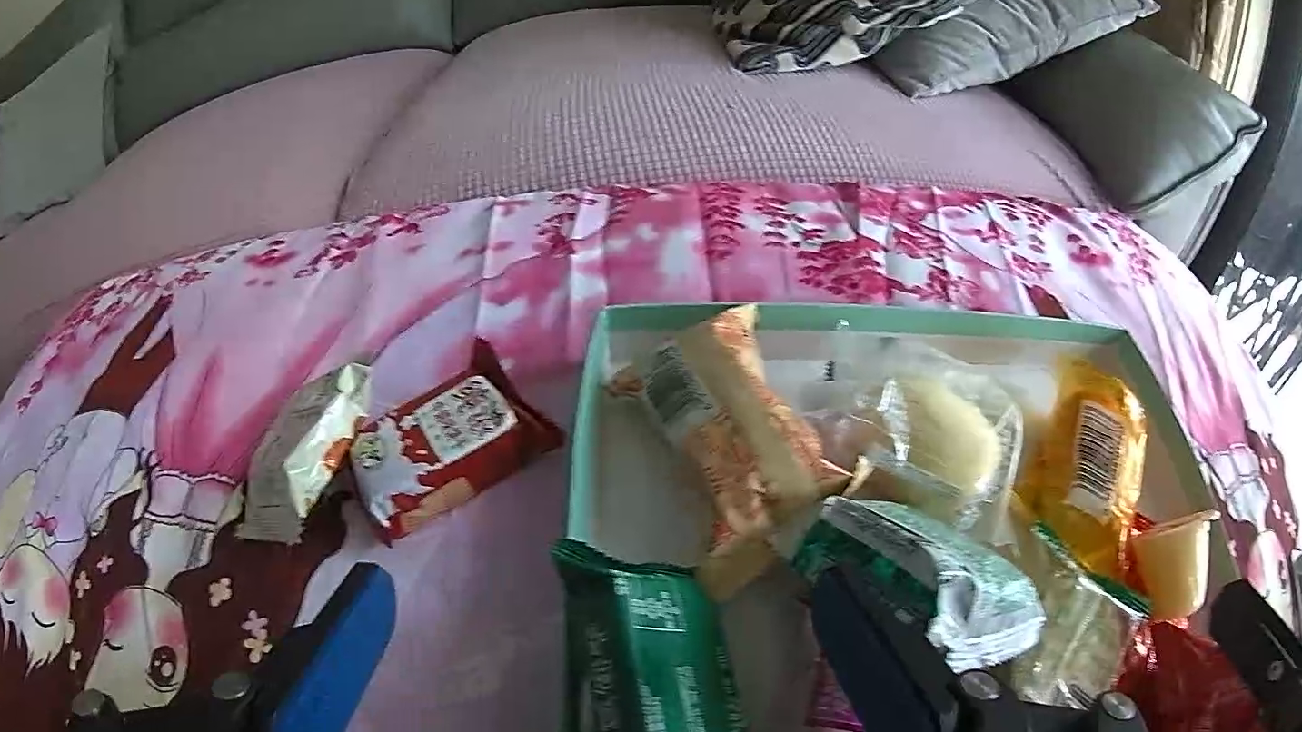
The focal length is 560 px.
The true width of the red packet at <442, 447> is 4.5 cm.
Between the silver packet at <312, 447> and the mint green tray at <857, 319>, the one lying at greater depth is the mint green tray.
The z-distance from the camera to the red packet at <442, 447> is 19.6 cm.
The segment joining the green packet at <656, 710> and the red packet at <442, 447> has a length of 12.0 cm.
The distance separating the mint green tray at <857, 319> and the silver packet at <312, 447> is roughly 22.6 cm.
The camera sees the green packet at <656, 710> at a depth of 12.0 cm.
